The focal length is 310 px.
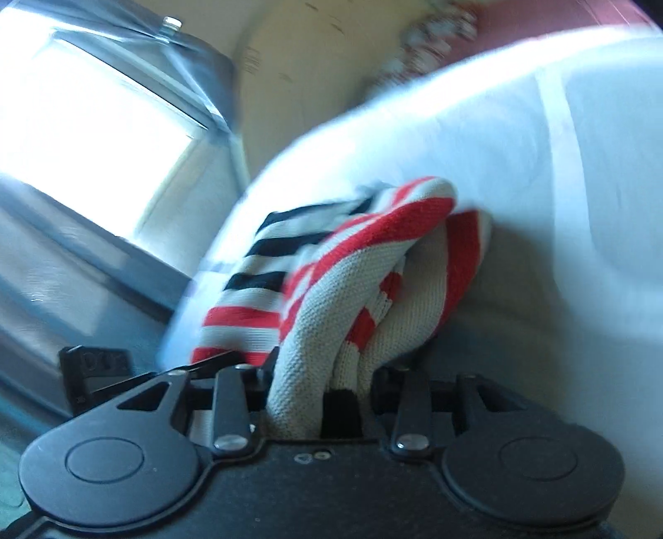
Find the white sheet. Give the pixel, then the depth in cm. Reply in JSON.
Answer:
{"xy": [539, 187], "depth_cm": 15.2}

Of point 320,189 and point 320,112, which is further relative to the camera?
point 320,112

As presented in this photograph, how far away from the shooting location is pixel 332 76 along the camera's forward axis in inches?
41.95

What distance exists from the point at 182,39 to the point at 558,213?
113.8 centimetres

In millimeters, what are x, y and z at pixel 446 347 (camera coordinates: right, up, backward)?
(65, -32, -156)

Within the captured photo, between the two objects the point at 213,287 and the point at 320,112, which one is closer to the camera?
the point at 213,287

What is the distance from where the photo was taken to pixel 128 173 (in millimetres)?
881

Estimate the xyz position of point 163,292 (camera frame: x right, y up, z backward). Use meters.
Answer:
(-0.444, -0.015, -0.772)

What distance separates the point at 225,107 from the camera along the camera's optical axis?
854 millimetres

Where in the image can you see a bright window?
(83, 116)

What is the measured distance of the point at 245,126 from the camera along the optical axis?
0.916 m

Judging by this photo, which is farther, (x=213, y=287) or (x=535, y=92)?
(x=213, y=287)

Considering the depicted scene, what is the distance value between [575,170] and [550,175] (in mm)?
19

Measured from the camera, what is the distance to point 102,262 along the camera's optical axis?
670mm

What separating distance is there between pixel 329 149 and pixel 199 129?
768 mm

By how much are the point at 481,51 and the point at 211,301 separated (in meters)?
1.257

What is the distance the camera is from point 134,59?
2.369 ft

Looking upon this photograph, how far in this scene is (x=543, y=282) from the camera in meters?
0.129

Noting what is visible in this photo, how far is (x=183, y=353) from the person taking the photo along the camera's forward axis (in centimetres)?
47.9
